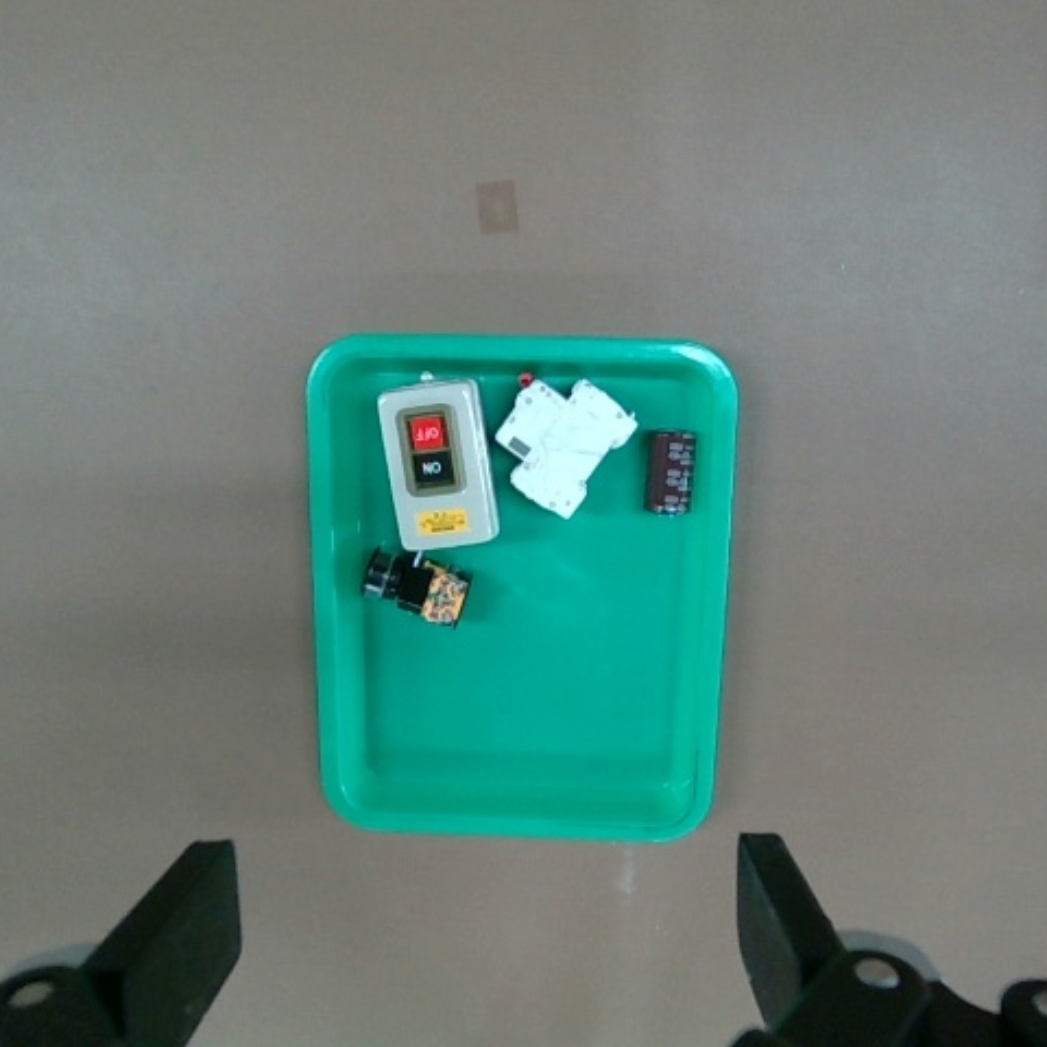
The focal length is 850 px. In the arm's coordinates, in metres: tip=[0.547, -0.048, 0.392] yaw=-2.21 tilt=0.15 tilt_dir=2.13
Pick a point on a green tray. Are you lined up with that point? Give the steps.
Green tray: pixel (555, 714)
Spot straight below the gripper: (560, 502)
Offset right in the picture ≈ -0.006 m
Offset up in the picture ≈ -0.156 m
Picture right, in the arm's axes = (cos(yaw), sin(yaw)) = (cos(-2.21), sin(-2.21)) = (-0.597, -0.803)
Picture up, in the arm's axes = (-sin(yaw), cos(yaw)) = (0.803, -0.597)
Move = offset right * picture right + offset up * picture up = -0.006 * (-0.597, -0.803) + (-0.156) * (0.803, -0.597) = (-0.122, 0.098) m
Goal = tip + move = (0.547, -0.048) + (-0.122, 0.098) = (0.425, 0.050) m
Length of the move = sqrt((-0.122)^2 + 0.098^2) = 0.156 m
Lined up (within 0.02 m)? 0.156 >= 0.02, so no
